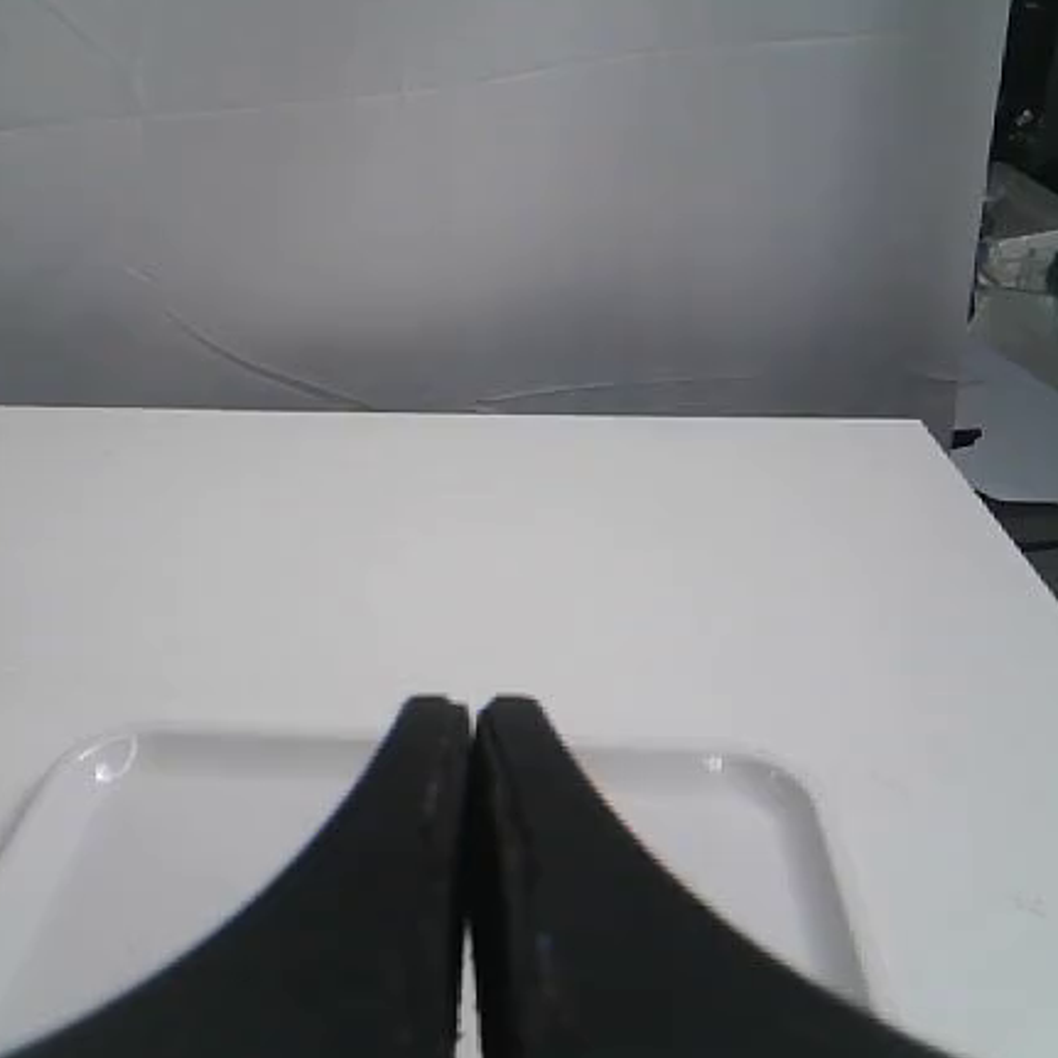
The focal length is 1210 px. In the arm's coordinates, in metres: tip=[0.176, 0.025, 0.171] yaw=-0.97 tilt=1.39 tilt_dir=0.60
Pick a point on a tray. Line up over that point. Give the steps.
Tray: at (165, 855)
Where the gripper would land: below the picture
Offset right in the picture ~ -0.091 m
Offset up in the picture ~ 0.192 m
Picture right, in the arm's axes = (cos(yaw), sin(yaw)) = (cos(-0.97), sin(-0.97)) = (0.565, -0.825)
Picture up, in the arm's axes = (-sin(yaw), cos(yaw)) = (0.825, 0.565)
Move = offset right * picture right + offset up * picture up = -0.091 * (0.565, -0.825) + 0.192 * (0.825, 0.565) = (0.107, 0.184) m
Goal = tip + move = (0.176, 0.025) + (0.107, 0.184) = (0.283, 0.209) m
Length of the move = sqrt(0.107**2 + 0.184**2) = 0.213 m
Lined up to begin with (within 0.02 m)? 0.213 >= 0.02, so no
